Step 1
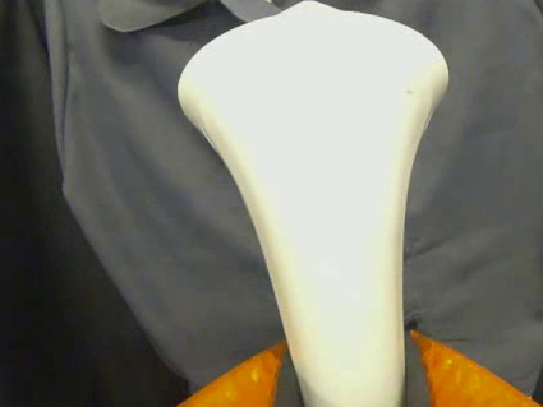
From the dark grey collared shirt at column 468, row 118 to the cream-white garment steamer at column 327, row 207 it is 10.4 inches.
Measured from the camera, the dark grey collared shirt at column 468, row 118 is 12.5 inches away.
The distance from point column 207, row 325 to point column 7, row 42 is 41.5 inches.
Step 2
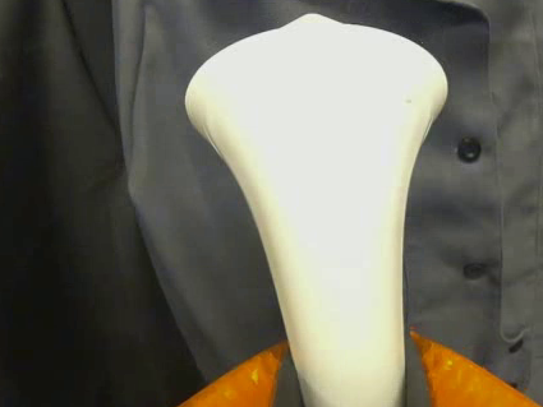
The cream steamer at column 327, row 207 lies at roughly 4.5 inches from the camera.
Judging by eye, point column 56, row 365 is 35.4 inches from the camera.
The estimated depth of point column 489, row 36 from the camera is 8.9 inches.
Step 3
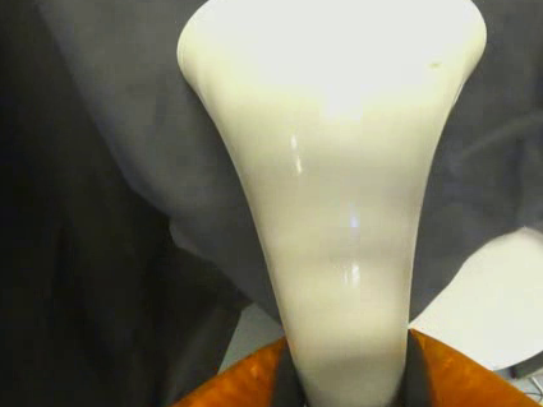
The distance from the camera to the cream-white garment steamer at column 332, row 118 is 4.3 inches.
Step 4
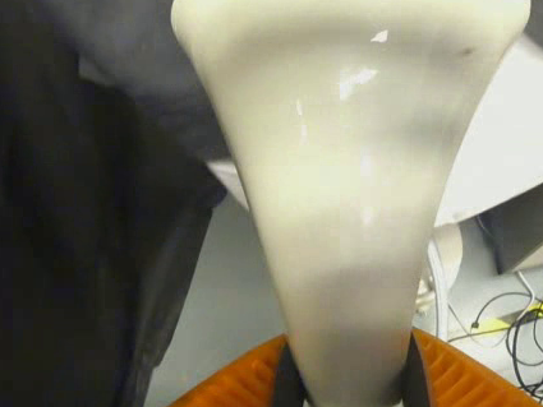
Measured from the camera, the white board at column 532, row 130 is 11.3 inches away.
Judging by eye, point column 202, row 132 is 11.1 inches from the camera.
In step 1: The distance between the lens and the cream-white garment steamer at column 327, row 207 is 4.6 inches.
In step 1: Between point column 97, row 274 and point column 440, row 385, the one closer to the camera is point column 440, row 385.
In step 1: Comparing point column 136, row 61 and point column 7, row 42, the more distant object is point column 7, row 42.
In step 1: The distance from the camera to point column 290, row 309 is 4.8 inches.
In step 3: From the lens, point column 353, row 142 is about 4.4 inches away.
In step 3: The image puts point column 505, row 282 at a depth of 11.5 inches.
